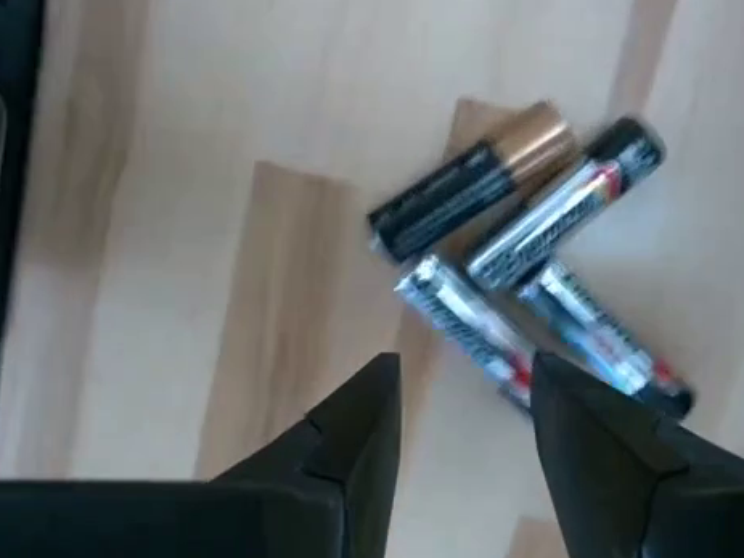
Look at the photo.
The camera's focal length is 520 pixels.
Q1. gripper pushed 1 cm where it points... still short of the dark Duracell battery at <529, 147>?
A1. yep

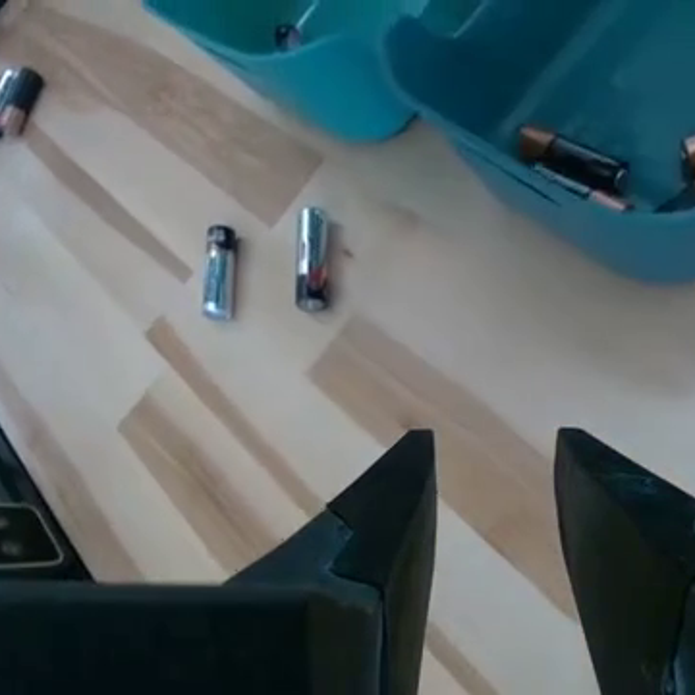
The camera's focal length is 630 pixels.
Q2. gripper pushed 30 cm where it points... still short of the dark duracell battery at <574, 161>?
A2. nope

